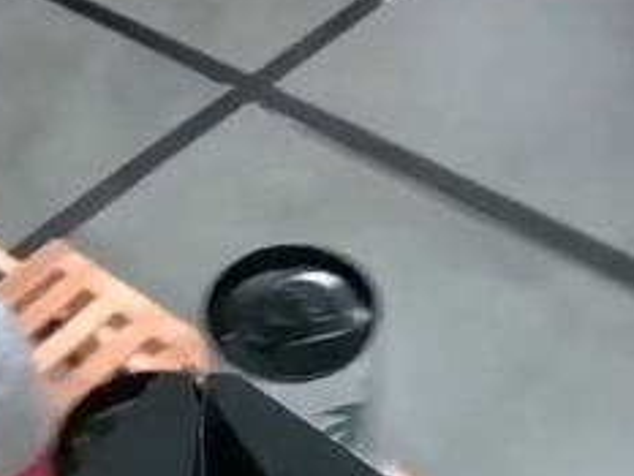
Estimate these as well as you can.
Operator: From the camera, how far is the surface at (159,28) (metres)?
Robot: 2.43 m
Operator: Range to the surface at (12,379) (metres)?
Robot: 0.31 m
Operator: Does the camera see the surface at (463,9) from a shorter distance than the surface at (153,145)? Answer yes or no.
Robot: No
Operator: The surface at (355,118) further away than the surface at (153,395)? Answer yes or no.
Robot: Yes
